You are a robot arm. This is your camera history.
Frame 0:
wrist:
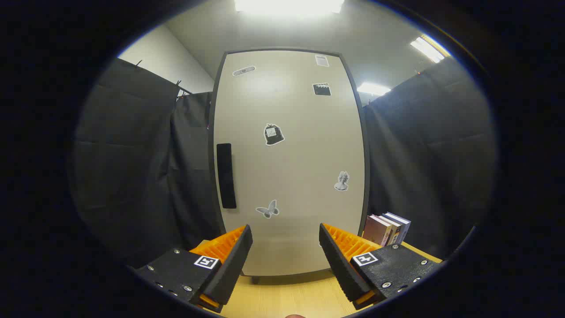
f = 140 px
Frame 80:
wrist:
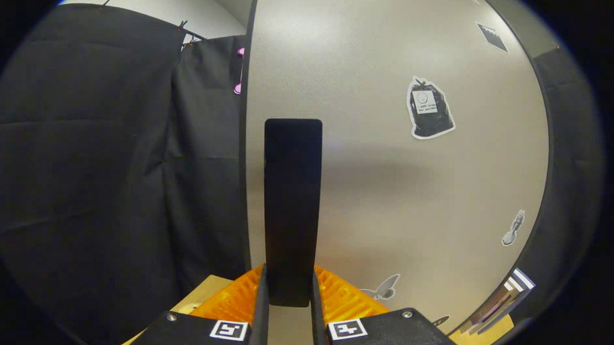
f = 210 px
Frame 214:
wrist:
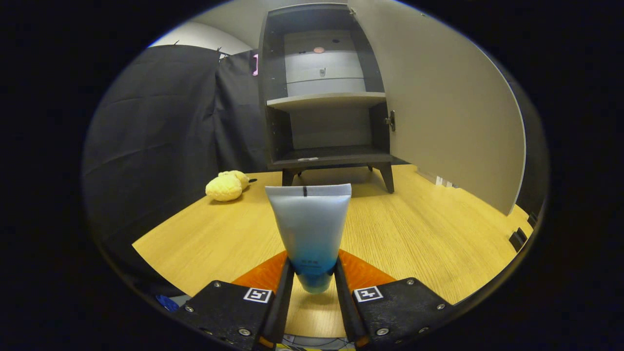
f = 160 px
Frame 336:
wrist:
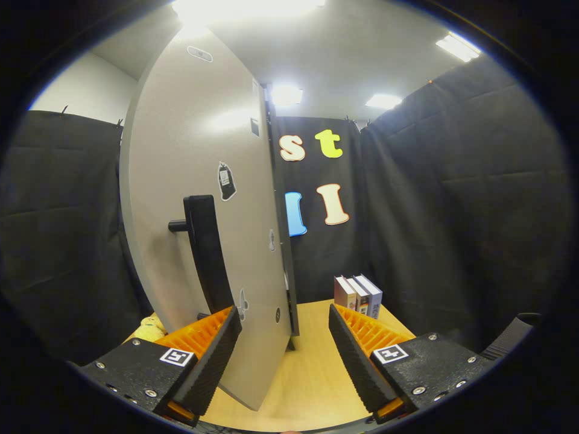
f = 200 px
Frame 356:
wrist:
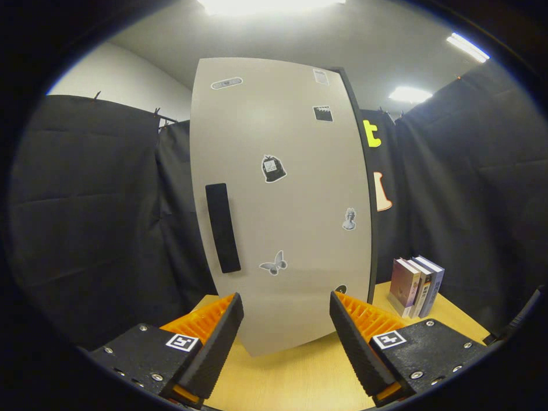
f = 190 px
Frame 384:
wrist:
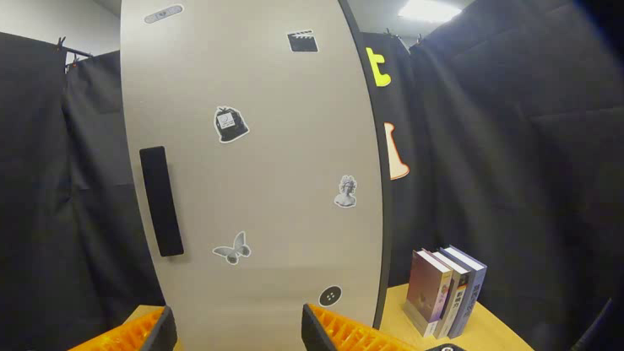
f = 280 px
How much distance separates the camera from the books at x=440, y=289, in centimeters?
55.8 cm

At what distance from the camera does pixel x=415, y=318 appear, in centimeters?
64.9 cm

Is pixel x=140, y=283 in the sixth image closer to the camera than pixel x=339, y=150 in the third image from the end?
yes

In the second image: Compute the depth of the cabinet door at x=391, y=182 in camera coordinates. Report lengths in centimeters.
14.3 cm

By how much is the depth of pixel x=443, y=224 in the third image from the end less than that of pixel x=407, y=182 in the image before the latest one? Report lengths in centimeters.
37.7 cm

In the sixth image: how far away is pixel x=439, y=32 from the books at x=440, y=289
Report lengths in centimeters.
129.4 cm

